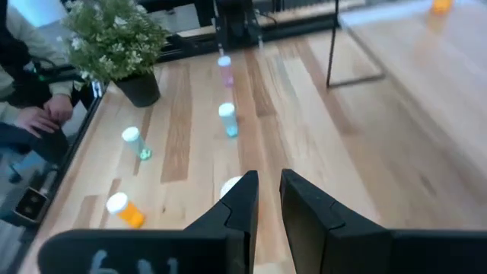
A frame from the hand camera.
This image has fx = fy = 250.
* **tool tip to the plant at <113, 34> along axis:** 0.357 metres
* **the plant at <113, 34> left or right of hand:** Left
